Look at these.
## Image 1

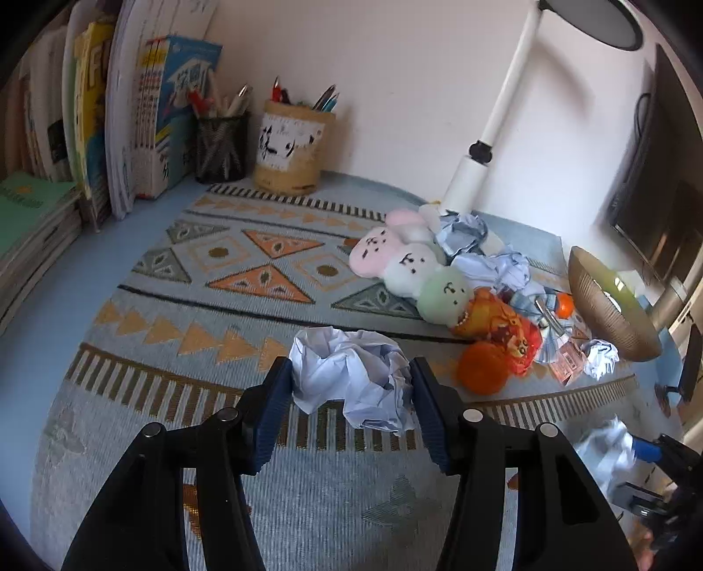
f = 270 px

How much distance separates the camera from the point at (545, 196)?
approx. 41.9 cm
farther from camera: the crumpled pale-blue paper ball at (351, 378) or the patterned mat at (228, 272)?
the patterned mat
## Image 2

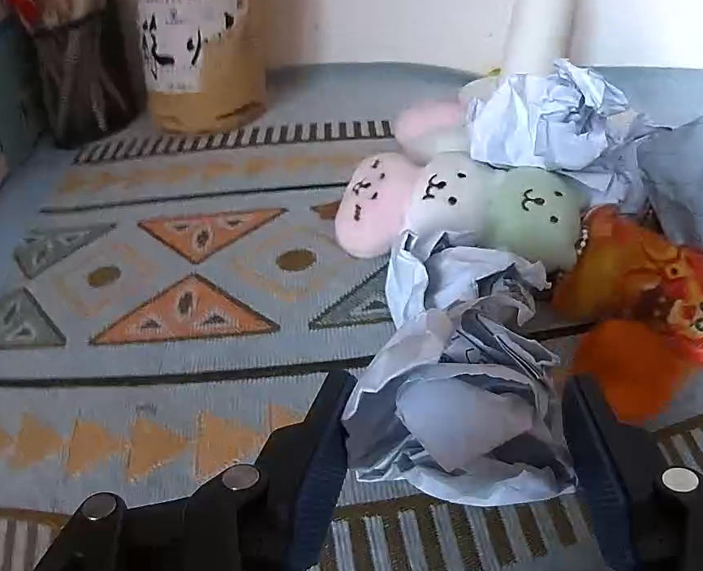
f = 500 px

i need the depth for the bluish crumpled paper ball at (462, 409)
approx. 9.6 cm
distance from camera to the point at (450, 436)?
approx. 9.5 cm
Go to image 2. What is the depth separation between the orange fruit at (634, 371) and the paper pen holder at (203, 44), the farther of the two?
approx. 14.7 cm
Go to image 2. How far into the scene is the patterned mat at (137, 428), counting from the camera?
approx. 16.8 cm
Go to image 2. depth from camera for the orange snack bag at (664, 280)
approx. 17.4 cm
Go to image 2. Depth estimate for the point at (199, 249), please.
approx. 24.4 cm
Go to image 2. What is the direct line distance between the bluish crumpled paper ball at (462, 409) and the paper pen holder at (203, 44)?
approx. 29.5 cm
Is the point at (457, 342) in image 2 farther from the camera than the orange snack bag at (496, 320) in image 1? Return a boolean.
false
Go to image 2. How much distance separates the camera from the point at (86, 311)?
approx. 21.2 cm
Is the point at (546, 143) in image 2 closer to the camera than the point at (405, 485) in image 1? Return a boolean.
false
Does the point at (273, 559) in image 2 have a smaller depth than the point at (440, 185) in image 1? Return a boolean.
true
